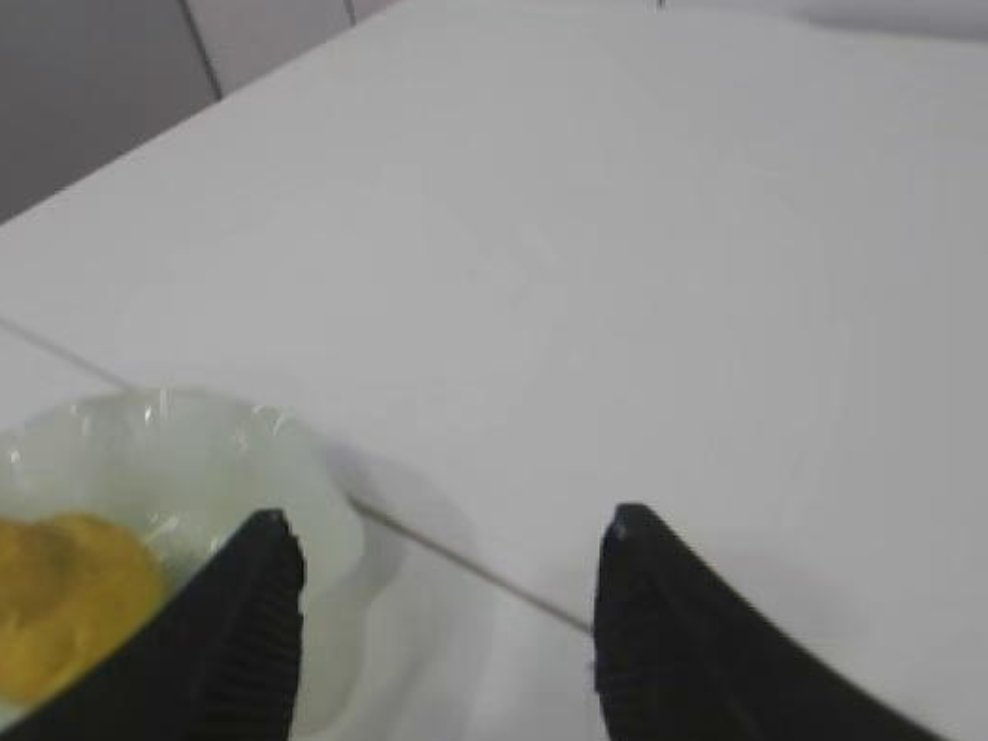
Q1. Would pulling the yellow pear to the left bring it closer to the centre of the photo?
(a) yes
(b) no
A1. (b) no

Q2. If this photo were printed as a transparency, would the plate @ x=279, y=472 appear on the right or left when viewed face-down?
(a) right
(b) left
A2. (a) right

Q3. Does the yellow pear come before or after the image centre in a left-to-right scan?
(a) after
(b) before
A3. (b) before

